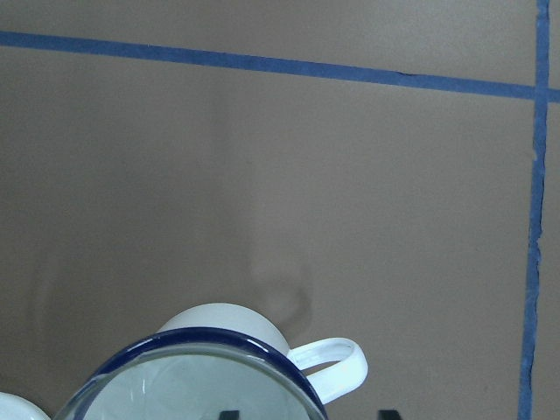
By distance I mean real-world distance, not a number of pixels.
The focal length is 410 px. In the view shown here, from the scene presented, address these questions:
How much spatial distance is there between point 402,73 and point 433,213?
3.84 inches

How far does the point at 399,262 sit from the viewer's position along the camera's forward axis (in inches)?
10.76

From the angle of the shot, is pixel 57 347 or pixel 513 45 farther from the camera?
pixel 513 45

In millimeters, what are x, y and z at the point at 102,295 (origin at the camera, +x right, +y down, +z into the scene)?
(-114, 54, 261)

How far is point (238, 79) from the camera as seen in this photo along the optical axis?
0.891ft

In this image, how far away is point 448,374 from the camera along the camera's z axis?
0.894 ft

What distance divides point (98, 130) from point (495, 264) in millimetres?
281

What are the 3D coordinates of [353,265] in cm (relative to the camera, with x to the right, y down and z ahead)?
(4.9, 3.6, 27.1)

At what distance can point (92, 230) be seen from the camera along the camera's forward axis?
0.861 ft

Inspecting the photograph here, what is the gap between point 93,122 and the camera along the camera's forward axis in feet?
0.870

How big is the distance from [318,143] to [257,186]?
50 millimetres

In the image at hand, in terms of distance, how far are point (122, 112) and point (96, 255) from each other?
0.312ft

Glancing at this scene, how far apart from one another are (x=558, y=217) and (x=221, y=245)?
9.18 inches

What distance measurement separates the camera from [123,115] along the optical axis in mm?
266

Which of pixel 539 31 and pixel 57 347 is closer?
pixel 57 347

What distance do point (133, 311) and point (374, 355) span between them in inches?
6.31

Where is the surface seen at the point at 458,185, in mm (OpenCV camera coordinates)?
(122, -18, 278)

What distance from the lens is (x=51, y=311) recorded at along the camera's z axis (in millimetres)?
259

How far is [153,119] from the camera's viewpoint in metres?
0.267

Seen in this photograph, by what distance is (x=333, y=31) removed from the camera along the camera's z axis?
0.277 meters
